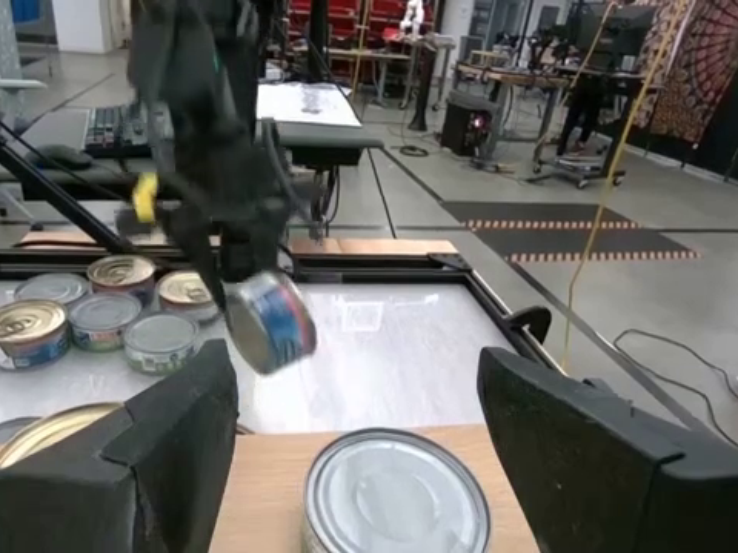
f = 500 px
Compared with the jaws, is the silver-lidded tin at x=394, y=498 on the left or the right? Going by the photo, right.
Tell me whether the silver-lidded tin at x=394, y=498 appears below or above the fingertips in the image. In the image, the silver-lidded tin at x=394, y=498 is below the fingertips.
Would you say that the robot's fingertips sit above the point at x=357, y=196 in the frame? No.
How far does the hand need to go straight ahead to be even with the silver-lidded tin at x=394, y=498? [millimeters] Approx. 74 millimeters.
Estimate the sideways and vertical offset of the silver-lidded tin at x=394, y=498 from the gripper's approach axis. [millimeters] Go 24 millimeters right and 110 millimeters down.
